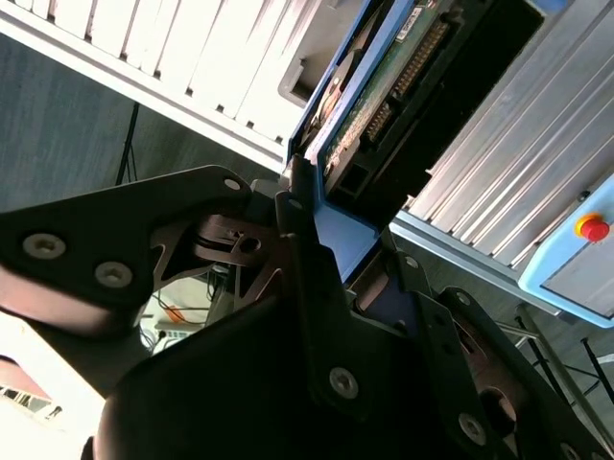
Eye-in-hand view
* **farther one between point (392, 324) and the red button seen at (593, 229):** red button seen at (593, 229)
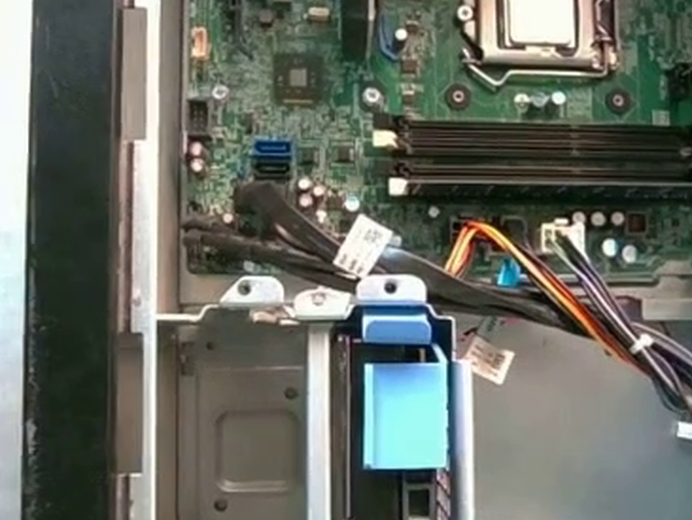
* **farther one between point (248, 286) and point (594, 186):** point (594, 186)
